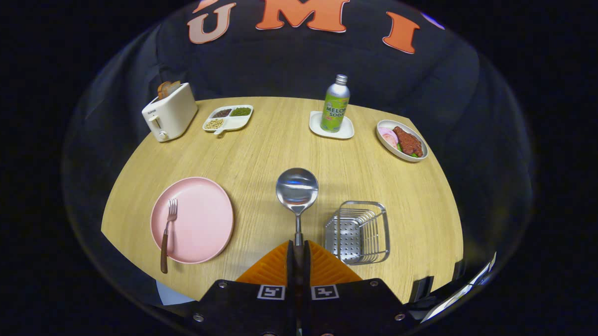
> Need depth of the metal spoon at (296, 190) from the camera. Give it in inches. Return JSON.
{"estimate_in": 6.3}
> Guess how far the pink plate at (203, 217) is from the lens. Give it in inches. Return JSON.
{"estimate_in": 10.4}
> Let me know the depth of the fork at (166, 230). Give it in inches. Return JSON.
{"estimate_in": 8.8}
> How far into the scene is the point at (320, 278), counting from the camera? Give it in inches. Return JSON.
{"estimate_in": 2.9}
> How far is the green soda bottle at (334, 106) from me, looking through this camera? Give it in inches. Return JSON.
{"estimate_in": 14.8}
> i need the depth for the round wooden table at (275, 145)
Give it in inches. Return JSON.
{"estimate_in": 16.3}
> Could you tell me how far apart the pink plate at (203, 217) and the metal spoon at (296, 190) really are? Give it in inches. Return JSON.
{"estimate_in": 8.9}
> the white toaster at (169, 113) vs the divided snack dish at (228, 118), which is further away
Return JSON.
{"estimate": "divided snack dish"}
